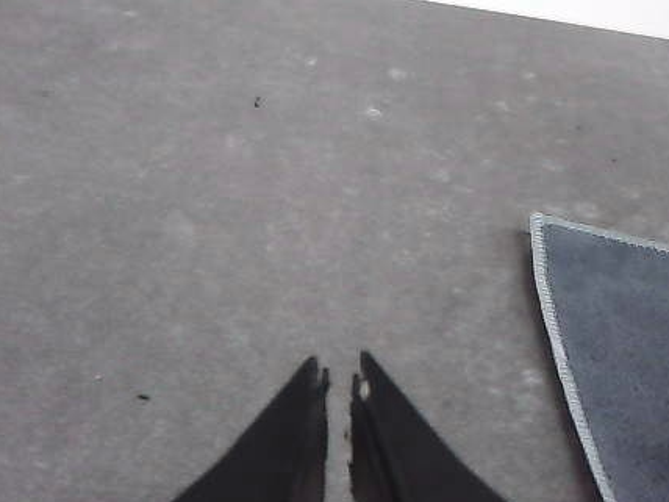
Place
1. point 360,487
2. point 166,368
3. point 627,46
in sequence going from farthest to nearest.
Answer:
point 627,46 > point 166,368 > point 360,487

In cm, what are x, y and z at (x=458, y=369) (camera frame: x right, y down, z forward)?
(5.1, 4.8, 29.3)

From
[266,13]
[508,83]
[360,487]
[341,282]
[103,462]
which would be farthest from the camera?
[266,13]

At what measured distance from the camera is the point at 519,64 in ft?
1.950

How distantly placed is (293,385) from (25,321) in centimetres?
20.1

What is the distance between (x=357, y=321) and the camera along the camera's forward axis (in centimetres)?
30.8

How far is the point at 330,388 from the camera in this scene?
0.371 feet

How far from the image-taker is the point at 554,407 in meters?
0.284

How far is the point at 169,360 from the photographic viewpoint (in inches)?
10.81

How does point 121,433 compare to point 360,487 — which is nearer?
point 360,487

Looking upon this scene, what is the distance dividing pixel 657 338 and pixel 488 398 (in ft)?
0.328

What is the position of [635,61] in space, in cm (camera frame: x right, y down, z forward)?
(27.6, -17.4, 64.3)

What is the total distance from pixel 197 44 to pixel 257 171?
18.0cm

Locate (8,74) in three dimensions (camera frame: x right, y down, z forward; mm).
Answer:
(-203, -110, 440)

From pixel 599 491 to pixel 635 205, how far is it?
22.7 cm

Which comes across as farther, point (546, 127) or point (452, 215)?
point (546, 127)

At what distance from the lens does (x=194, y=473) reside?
0.781 ft

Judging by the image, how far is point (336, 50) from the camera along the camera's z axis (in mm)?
558

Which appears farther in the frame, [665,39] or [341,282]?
[665,39]

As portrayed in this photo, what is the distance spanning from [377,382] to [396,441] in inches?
0.71

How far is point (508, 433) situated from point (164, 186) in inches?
8.18

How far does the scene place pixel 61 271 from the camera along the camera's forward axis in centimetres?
30.6

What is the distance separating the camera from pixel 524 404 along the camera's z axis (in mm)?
283
